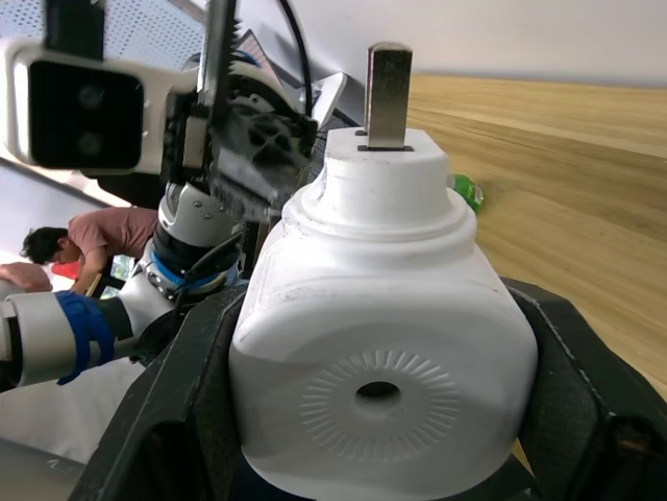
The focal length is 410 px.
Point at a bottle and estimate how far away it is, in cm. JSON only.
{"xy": [383, 354], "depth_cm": 7.0}
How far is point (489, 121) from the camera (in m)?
0.490
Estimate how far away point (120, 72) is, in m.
0.154
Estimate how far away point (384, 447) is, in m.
0.081
